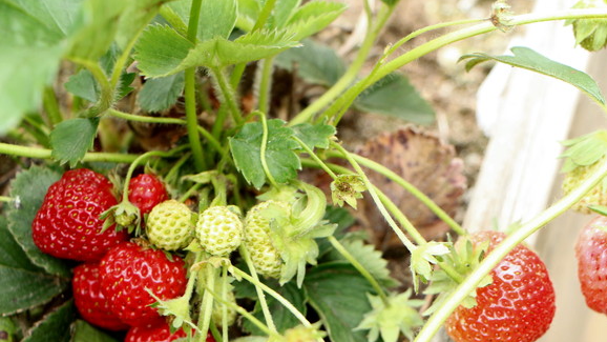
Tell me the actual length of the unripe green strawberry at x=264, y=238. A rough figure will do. Estimated 2 cm.
